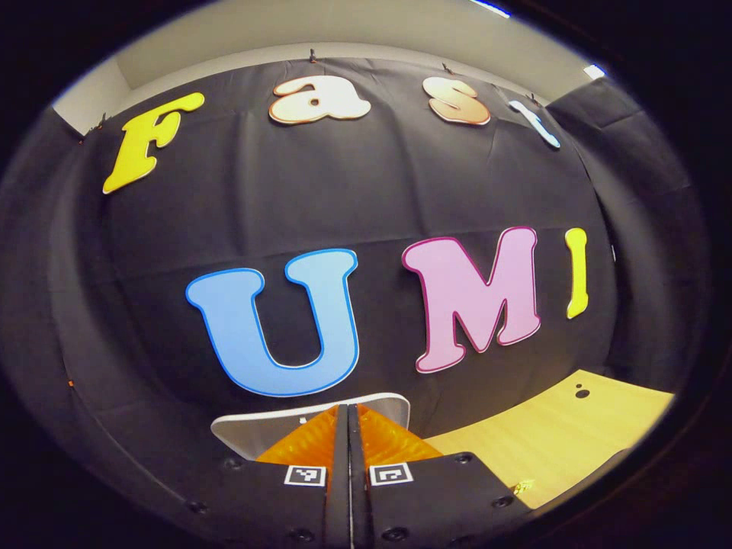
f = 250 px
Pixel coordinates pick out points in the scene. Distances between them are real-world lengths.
d(the spot at pixel column 438, row 181, the spot at pixel column 336, row 277) ... 30.9 centimeters.
shallower of the spot at pixel column 438, row 181 and the spot at pixel column 268, row 296 ... The spot at pixel column 268, row 296.
the spot at pixel column 268, row 296 to the spot at pixel column 352, row 391 straight line ... 27.1 centimeters.
sensor-to-spot at pixel column 454, row 280 distance ... 46.0 centimeters.
the spot at pixel column 237, row 133 camera range ... 38.9 centimeters.
